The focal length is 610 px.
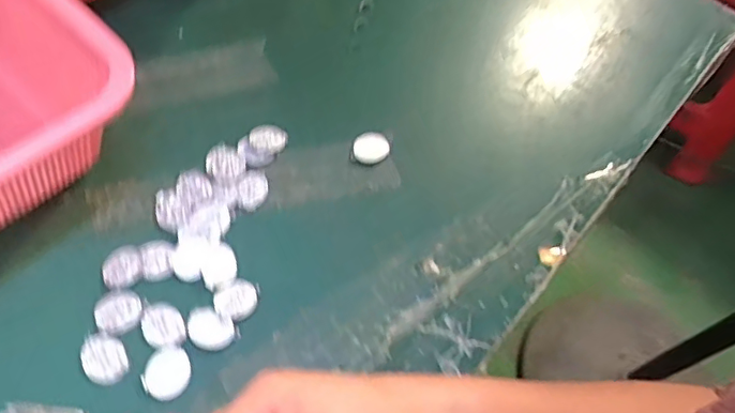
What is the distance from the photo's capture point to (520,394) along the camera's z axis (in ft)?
1.019

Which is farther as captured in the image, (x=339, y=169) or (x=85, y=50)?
(x=339, y=169)

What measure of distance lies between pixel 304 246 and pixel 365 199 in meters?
0.054

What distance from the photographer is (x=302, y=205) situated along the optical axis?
0.395 m

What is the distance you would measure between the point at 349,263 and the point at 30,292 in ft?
0.609

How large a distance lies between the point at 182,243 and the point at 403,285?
0.138 metres

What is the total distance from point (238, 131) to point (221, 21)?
0.356 ft

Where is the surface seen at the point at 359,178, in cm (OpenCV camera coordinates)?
(-0.6, -1.9, 41.6)

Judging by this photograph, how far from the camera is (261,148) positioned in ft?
1.345

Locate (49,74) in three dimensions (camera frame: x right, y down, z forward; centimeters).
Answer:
(-19.7, -8.2, 36.5)

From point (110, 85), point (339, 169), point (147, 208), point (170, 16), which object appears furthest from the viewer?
point (170, 16)

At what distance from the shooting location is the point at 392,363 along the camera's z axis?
34.9 centimetres

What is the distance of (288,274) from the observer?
0.367 meters

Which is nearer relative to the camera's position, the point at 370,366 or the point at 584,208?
the point at 370,366

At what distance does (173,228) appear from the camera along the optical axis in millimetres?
369

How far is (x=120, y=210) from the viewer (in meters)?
0.372

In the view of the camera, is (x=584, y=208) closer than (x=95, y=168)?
No

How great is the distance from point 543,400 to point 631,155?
0.235 m

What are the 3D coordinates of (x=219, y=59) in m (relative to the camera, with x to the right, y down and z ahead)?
(-0.112, -0.111, 0.453)

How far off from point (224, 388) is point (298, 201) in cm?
12.9

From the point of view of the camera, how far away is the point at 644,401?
1.112 feet

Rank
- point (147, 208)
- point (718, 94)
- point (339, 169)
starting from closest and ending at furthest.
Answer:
point (147, 208)
point (339, 169)
point (718, 94)

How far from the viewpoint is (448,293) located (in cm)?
38.1
